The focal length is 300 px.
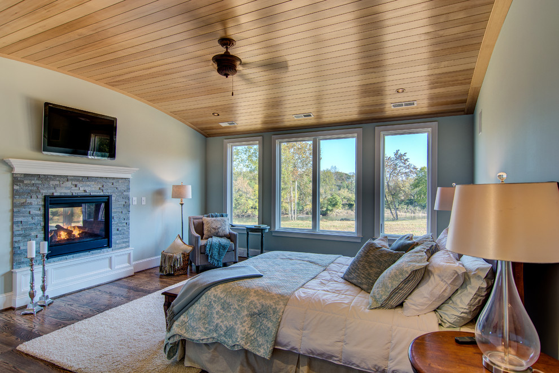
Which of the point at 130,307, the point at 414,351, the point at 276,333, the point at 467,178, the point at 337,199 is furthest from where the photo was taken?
the point at 337,199

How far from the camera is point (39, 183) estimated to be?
363 centimetres

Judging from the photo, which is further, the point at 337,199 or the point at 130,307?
the point at 337,199

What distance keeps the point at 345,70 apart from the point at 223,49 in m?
1.34

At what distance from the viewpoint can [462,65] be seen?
10.3ft

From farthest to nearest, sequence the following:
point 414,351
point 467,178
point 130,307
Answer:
1. point 467,178
2. point 130,307
3. point 414,351

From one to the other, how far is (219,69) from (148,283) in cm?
310

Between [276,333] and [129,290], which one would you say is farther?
[129,290]

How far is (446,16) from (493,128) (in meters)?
1.05

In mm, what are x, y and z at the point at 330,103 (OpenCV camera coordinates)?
(728, -1186, 4316)

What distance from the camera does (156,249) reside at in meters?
5.21

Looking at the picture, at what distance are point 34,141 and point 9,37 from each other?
115cm

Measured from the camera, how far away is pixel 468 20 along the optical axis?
2422 mm

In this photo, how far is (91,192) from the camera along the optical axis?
420cm

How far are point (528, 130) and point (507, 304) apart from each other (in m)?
1.04

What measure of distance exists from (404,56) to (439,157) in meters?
2.08

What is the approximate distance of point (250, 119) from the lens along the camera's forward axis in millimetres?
5191

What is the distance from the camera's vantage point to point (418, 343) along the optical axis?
1.34 metres

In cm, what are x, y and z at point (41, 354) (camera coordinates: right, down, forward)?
(-192, 135, 245)

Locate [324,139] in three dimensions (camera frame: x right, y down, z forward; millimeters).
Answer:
(798, -828, 5387)

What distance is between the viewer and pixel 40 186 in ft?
11.9

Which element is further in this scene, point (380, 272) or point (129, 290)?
point (129, 290)

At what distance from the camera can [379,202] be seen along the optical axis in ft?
16.0
